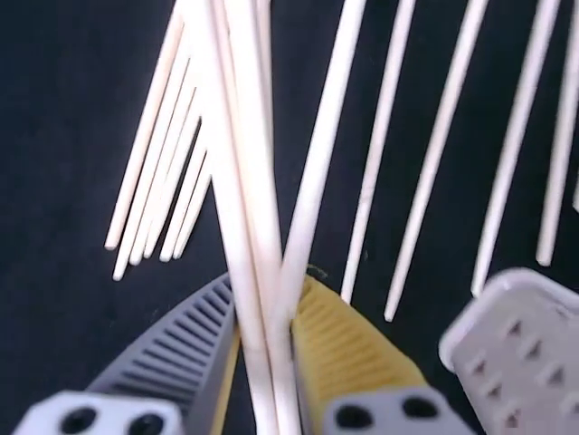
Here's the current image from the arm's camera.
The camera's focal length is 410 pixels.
the spot at 110,110–the spot at 399,247 distance (inches): 6
distance camera to the spot at 110,110 (inches): 7
camera-to-spot at 482,314 distance (inches): 9
Euclidean the spot at 462,122–the spot at 482,314 (inches): 4
nearer of the spot at 208,297 and the spot at 175,110: spot at 208,297
distance between the spot at 208,297 and the spot at 567,185 (inches): 7
